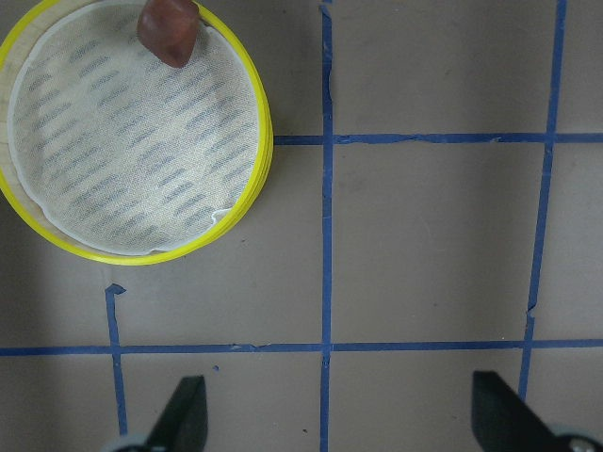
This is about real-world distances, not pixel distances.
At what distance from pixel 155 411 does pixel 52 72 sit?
389 mm

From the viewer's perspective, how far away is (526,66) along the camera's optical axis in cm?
44.9

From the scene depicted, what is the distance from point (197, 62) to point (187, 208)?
121mm

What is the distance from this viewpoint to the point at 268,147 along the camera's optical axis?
0.35m

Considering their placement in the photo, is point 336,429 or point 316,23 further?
point 336,429

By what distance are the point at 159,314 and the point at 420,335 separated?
301 mm

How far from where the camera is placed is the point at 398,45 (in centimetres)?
44.5

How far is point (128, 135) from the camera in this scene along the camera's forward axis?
371 mm

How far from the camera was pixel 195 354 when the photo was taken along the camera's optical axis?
0.51 meters

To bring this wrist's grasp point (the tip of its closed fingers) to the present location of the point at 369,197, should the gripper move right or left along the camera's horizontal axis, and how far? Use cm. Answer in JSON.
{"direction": "right", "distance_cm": 6.0}

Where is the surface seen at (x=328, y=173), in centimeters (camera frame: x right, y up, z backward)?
(2.7, 5.6, -47.0)

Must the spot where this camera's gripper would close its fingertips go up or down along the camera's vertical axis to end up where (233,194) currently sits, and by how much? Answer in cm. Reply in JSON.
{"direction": "up", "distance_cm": 8.5}

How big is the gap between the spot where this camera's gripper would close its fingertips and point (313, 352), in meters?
0.36

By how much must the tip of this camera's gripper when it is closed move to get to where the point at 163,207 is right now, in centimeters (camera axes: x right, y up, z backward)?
(-13.3, 7.4, -22.1)

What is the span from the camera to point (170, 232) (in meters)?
0.38

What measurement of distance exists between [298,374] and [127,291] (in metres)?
0.22

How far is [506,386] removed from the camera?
131 millimetres

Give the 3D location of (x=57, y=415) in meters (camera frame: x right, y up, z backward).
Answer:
(-0.295, -0.229, -0.524)

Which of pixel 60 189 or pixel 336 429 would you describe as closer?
pixel 60 189

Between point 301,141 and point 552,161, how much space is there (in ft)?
0.89

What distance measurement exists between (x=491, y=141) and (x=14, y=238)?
0.53 meters

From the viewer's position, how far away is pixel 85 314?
0.50 metres

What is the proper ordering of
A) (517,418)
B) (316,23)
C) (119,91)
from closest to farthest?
(517,418), (119,91), (316,23)

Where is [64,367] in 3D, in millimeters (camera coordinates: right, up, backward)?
(-280, -166, -512)

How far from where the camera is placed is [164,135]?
0.37m

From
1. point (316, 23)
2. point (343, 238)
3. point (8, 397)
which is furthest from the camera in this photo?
point (8, 397)

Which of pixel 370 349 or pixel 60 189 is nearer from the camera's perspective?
pixel 60 189
